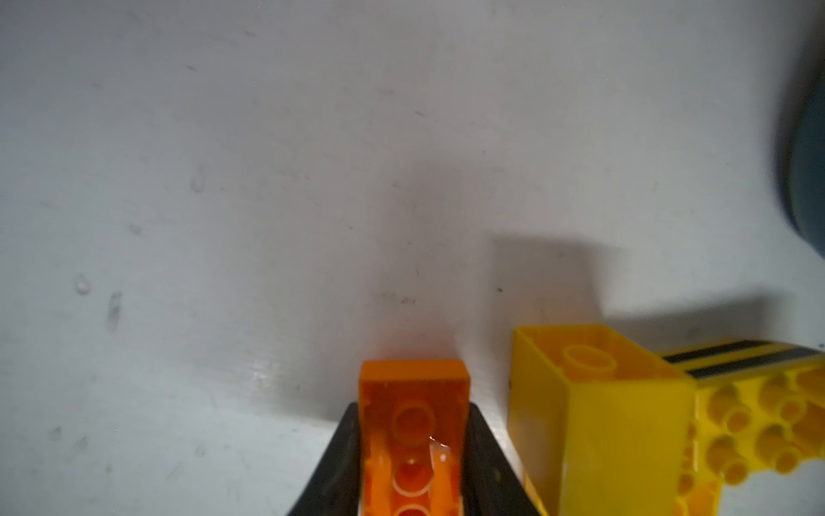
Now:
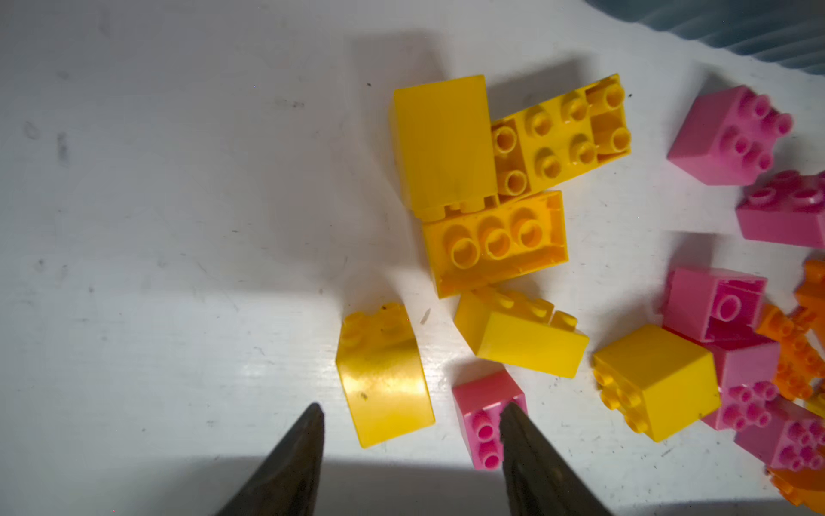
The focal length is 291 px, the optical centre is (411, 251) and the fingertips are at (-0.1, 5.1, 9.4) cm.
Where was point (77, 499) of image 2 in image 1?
out of view
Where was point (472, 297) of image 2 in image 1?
out of view
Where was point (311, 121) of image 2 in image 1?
[419, 321]
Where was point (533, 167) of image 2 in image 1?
[704, 456]
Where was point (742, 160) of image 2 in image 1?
out of view
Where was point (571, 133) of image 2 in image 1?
[765, 423]
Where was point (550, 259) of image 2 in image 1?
out of view
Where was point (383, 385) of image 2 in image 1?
out of view
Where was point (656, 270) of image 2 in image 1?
out of view
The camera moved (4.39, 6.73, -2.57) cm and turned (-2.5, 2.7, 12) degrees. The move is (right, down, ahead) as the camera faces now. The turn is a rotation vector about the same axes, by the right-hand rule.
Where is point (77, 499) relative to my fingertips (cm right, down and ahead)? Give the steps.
Same point in image 1: out of view, so can't triangulate
Depth ~ 13.4 cm
Right of the camera ~ -15.4 cm
Down from the camera ~ 10.7 cm
From the fingertips = (right, down, depth) - fingertips = (-15.4, 10.7, 13.4) - (-0.1, 5.1, 9.4) = (-15.3, 5.6, 4.0) cm
Is that point where the fingertips would close? no
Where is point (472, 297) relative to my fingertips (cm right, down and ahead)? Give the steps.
Same point in image 1: out of view, so can't triangulate
Depth ~ 13.3 cm
Right of the camera = (x - centre x) * depth / focal length = (472 - 411) * 13.3 / 291 = 2.8 cm
Down from the camera = (y - centre y) * depth / focal length = (297 - 251) * 13.3 / 291 = 2.1 cm
From the fingertips = (right, down, depth) - fingertips = (2.8, 2.1, 13.3) - (-0.1, 5.1, 9.4) = (2.9, -3.0, 3.9) cm
Is that point where the fingertips would close? no
